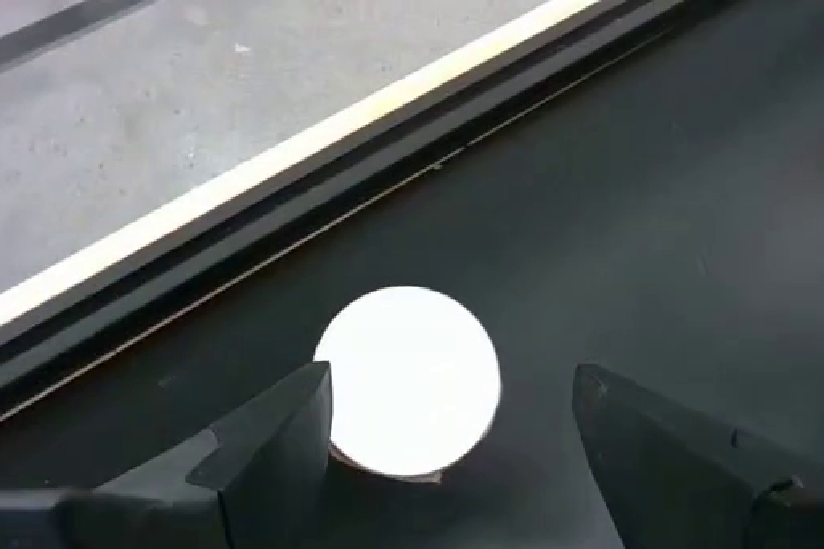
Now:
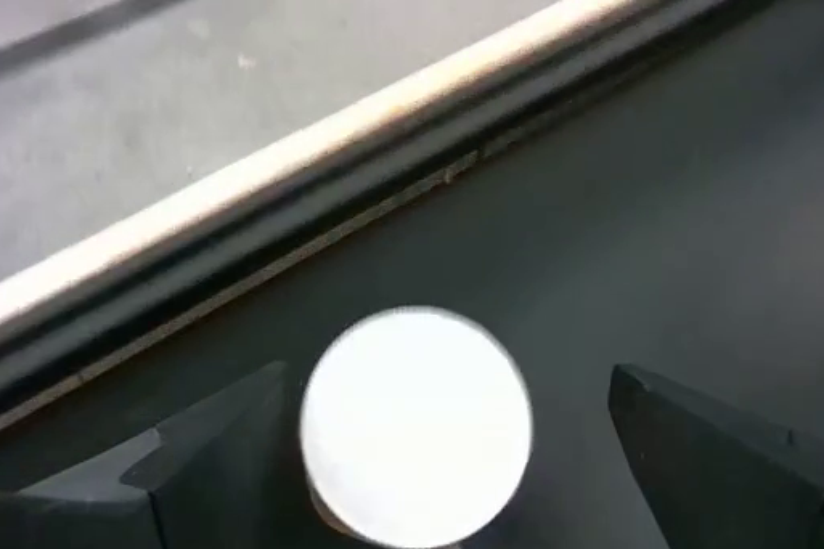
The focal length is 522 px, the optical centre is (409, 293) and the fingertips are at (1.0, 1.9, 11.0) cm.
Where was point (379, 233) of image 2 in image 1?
[373, 218]
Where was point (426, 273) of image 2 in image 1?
[417, 254]
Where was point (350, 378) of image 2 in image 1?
[351, 344]
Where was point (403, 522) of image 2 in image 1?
[394, 454]
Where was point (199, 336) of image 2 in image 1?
[214, 314]
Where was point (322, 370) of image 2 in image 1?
[323, 341]
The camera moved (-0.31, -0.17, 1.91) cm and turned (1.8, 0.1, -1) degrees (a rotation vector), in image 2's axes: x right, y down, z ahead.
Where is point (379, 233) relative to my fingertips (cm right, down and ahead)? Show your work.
In image 1: (373, 218)
Lens distortion: small
Without the rotation = (373, 218) rotated by (-1.8, -0.1, 1) degrees = (373, 234)
Parallax in x = 373 - 379 = -6 px, too small to triangulate
Depth by eye ≈ 18.6 cm
Right of the camera = (x - centre x) · depth / focal length = (379 - 409) · 18.6 / 522 = -1.1 cm
Down from the camera = (y - centre y) · depth / focal length = (233 - 293) · 18.6 / 522 = -2.1 cm
From the fingertips = (right, down, depth) - fingertips = (-1.1, -2.1, 18.6) - (1.0, 1.9, 11.0) = (-2.1, -4.0, 7.6) cm
Would the fingertips close on that exact spot? no
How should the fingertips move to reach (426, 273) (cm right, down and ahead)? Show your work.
In image 1: (417, 254)
Lens distortion: small
Without the rotation = (417, 254) rotated by (-1.8, -0.1, 1) degrees = (417, 271)
Parallax in x = 417 - 426 = -9 px, too small to triangulate
Depth by eye ≈ 18.2 cm
Right of the camera = (x - centre x) · depth / focal length = (426 - 409) · 18.2 / 522 = 0.6 cm
Down from the camera = (y - centre y) · depth / focal length = (273 - 293) · 18.2 / 522 = -0.7 cm
From the fingertips = (right, down, depth) - fingertips = (0.6, -0.7, 18.2) - (1.0, 1.9, 11.0) = (-0.4, -2.6, 7.2) cm
Would the fingertips close on that exact spot? no
